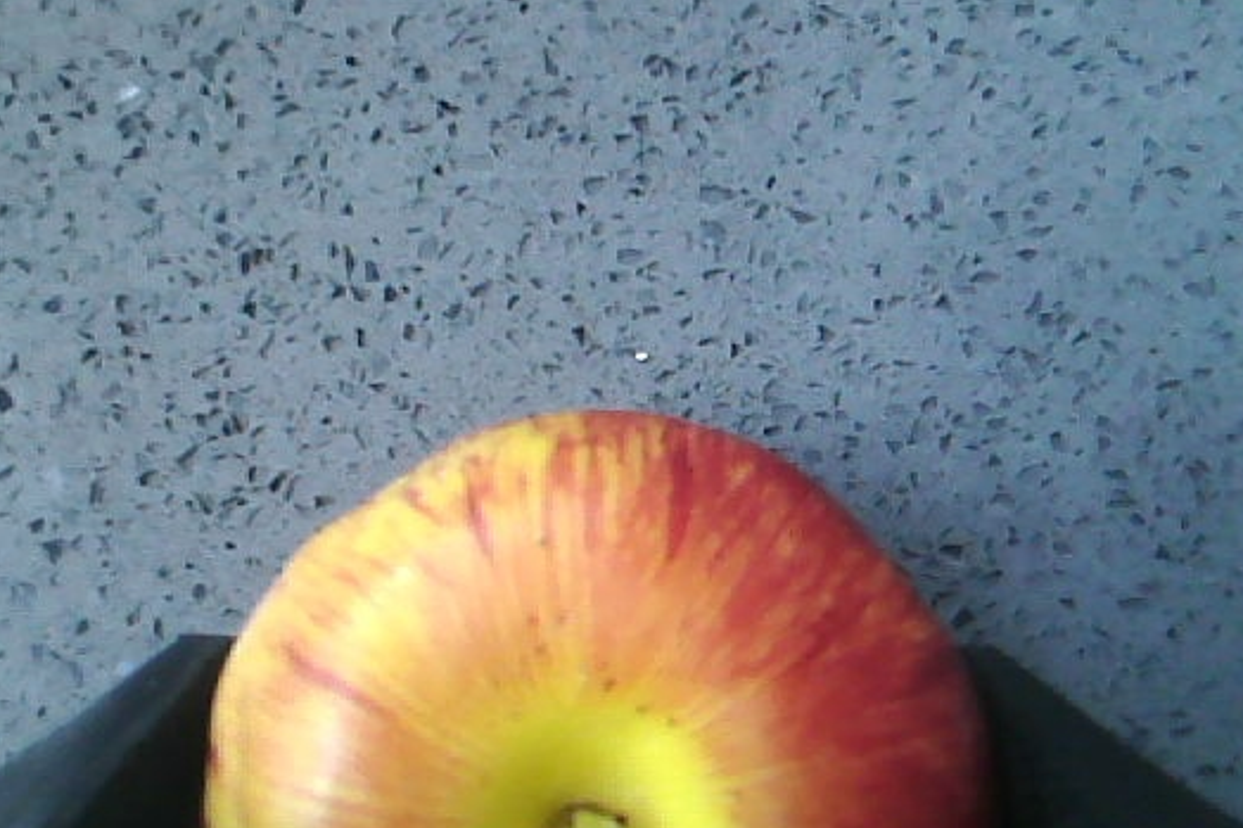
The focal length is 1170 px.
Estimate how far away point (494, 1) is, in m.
0.17
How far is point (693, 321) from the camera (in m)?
0.16
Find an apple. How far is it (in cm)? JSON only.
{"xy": [601, 746], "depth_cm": 9.0}
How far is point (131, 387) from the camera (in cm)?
15.6
